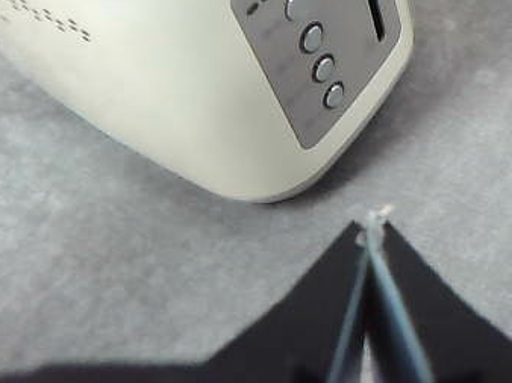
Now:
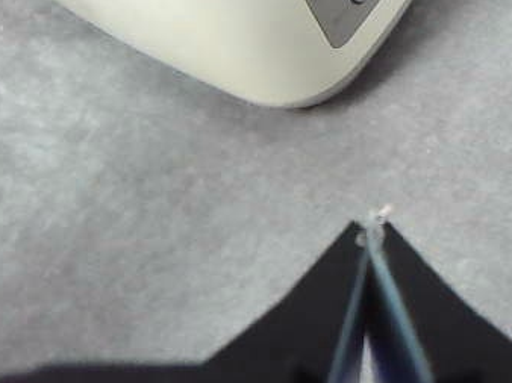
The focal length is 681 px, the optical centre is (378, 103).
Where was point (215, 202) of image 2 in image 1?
[174, 294]
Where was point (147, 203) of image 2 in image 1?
[104, 291]
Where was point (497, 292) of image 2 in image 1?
out of view
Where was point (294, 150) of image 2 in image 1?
[257, 245]
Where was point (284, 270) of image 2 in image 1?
hidden
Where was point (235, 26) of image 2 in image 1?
[211, 126]
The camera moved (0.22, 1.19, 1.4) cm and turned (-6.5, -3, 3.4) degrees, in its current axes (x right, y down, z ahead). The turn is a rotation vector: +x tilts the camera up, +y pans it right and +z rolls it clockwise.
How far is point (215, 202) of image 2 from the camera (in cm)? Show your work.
Same point in image 1: (174, 294)
Lens distortion: small
Corrected for the turn = (174, 294) rotated by (6.5, 3, -3.4) degrees = (226, 221)
Disparity in y = 221 - 202 = 19 px
Pixels from centre = 221 - 103 = 118 px
Depth = (focal length * move down - pixels from centre * move ahead) / disparity = (681 * 1.19 - 118 * 1.4) / 19 = (810.39 - 165.2) / 19 = 645.19 / 19 = 34.0 cm
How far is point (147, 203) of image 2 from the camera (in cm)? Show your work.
Same point in image 1: (104, 291)
Lens distortion: small
Corrected for the turn = (104, 291) rotated by (6.5, 3, -3.4) degrees = (160, 221)
Disparity in y = 221 - 203 = 18 px
Pixels from centre = 221 - 103 = 118 px
Depth = (focal length * move down - pixels from centre * move ahead) / disparity = (681 * 1.19 - 118 * 1.4) / 18 = (810.39 - 165.2) / 18 = 645.19 / 18 = 35.8 cm
